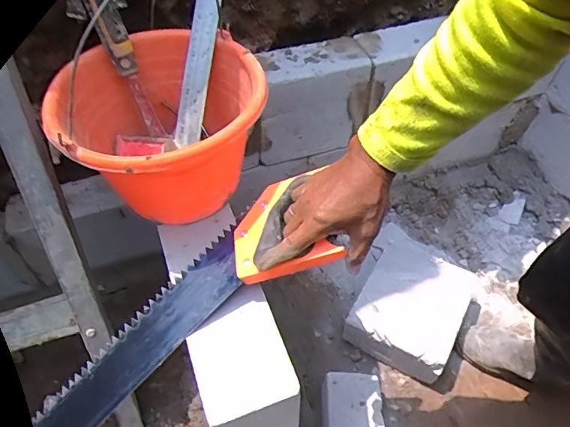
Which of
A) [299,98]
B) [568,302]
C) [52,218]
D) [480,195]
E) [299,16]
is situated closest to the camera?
[568,302]

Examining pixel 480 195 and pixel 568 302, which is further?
pixel 480 195

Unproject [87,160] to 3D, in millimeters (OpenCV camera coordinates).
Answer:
(-198, -53, 448)

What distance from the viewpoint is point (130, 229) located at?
950 millimetres

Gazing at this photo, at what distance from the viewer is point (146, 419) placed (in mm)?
884

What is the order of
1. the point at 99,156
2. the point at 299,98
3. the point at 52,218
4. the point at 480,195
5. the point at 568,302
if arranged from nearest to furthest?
the point at 99,156, the point at 568,302, the point at 52,218, the point at 299,98, the point at 480,195

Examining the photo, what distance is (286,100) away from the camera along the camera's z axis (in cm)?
83.8

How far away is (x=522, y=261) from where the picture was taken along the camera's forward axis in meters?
1.074

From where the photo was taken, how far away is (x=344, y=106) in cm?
91.5

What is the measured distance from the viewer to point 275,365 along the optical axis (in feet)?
1.559

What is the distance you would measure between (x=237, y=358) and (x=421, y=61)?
0.354 meters

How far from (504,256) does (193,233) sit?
0.833m

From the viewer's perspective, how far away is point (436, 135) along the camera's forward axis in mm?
417

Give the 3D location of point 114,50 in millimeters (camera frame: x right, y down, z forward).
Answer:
(-215, -206, 564)

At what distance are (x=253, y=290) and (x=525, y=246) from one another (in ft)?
2.831

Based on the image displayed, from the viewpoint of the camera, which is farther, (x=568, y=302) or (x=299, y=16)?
(x=299, y=16)

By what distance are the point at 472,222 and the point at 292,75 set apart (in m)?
0.679

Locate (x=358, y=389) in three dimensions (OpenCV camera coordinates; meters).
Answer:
(0.139, 0.331, 0.841)

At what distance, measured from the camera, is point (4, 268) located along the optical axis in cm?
91.3

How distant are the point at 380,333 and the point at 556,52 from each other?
63.4 cm

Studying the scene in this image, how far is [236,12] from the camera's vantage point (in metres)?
0.857

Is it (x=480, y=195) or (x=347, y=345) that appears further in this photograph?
(x=480, y=195)

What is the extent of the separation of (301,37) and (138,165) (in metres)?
0.670
